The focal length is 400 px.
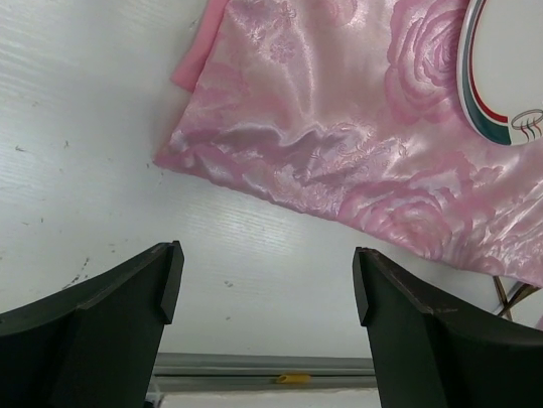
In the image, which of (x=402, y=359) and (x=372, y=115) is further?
(x=372, y=115)

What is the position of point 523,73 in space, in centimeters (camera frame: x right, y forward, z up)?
(23.1, 35.6, 12.0)

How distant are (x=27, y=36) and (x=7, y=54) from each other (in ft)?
0.05

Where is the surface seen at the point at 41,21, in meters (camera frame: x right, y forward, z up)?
(-0.126, 0.220, 0.100)

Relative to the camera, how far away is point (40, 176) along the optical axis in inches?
10.09

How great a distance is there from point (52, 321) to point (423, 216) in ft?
1.18

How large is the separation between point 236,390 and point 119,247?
218mm

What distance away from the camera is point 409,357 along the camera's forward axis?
3.58 inches

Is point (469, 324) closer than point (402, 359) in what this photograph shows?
Yes

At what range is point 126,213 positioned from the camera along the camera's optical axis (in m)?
0.29

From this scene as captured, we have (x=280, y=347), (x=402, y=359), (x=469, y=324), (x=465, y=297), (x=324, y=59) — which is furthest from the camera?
(x=465, y=297)

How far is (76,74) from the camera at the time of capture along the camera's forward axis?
0.779ft

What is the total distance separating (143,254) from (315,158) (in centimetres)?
20.1

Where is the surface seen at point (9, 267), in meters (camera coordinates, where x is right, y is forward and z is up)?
(-0.182, 0.275, -0.044)

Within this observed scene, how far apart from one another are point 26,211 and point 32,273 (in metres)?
0.05

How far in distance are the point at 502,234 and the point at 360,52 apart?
0.29m

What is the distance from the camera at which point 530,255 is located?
1.627ft

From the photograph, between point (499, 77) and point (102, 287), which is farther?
point (499, 77)

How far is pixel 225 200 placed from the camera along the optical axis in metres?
0.31

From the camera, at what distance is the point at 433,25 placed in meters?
0.30

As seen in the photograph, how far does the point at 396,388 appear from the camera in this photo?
0.10m

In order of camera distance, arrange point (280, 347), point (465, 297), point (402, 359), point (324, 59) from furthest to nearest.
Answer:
point (465, 297)
point (280, 347)
point (324, 59)
point (402, 359)

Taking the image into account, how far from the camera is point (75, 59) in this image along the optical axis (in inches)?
9.22
